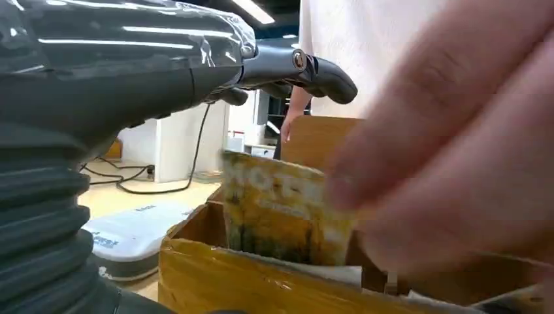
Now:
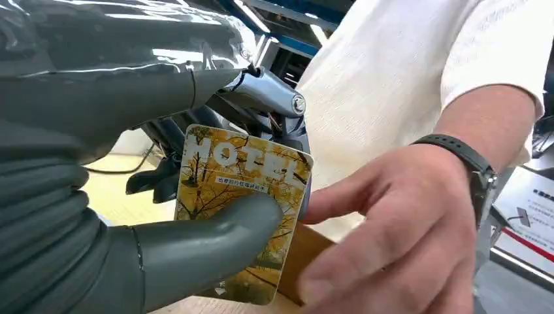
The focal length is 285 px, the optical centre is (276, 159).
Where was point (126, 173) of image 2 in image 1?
[180, 193]
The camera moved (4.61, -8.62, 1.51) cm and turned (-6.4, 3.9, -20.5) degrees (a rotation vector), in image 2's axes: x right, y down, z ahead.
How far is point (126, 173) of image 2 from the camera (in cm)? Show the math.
Match in image 1: (180, 193)
Lens distortion: small
With the camera's turn undone = (180, 193) rotated by (6.4, -3.9, 20.5) degrees = (158, 122)
Disparity in y = 122 − 173 = -51 px
Pixels from centre = 122 − 159 = -37 px
Depth = (focal length × move down − pixels from centre × move ahead) / disparity = (285 × (-8.62) − (-37) × 1.51) / (-51) = (-2456.7 − (-55.87)) / (-51) = -2400.83 / (-51) = 47.1 cm
